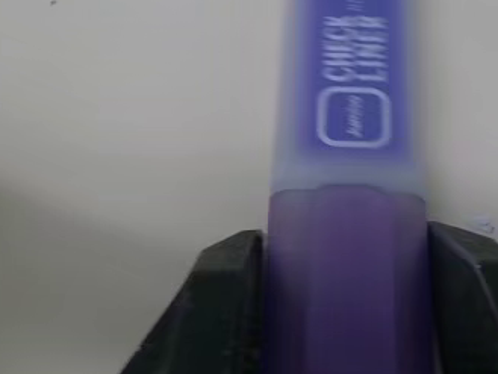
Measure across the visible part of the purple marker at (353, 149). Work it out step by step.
Actual span ≈ 2.4 cm
Opposite edges: (277, 149), (418, 149)
Apparent span = 418 − 277 = 141 px
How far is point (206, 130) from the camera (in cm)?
11.6
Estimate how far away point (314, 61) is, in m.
0.110
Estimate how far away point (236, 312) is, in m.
0.070
